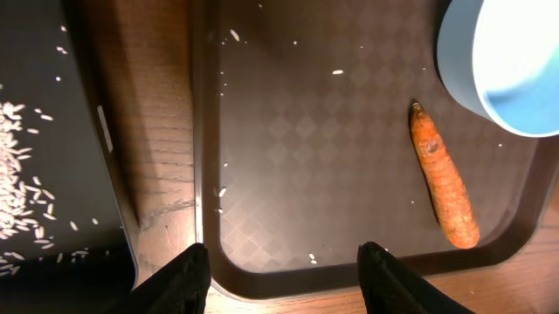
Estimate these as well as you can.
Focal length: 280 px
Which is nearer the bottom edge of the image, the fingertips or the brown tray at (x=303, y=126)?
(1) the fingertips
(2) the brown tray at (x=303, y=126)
1
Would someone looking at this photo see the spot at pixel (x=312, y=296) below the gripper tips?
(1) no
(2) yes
2
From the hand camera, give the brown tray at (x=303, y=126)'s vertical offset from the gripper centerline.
0.7 cm up
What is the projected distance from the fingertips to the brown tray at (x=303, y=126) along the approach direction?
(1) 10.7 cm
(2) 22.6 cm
1
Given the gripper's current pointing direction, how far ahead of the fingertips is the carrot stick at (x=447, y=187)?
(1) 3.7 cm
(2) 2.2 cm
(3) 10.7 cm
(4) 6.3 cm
3
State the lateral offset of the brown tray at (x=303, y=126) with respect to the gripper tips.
1.5 cm right
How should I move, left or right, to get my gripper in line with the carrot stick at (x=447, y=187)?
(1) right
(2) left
1
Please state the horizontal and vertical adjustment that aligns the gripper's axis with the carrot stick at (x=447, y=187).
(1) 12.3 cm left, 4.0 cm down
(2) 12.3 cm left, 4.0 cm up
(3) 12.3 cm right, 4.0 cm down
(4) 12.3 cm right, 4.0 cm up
3
